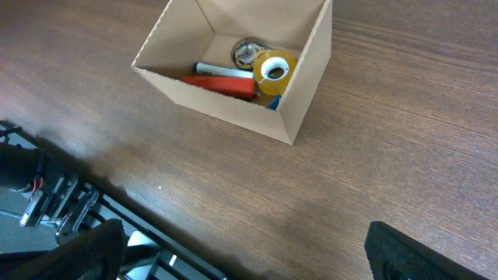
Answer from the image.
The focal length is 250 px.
Operator: Please indicate whether the box seen at (201, 26) is to the right or left of the gripper jaws in the image.
Robot: left
Operator: What horizontal direction in the frame should the tape roll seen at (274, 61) be shifted so that it lines up with the gripper?
Robot: left
Operator: In the camera frame, which vertical direction should the end effector take to avoid the box seen at (201, 26): down or up?
Robot: down
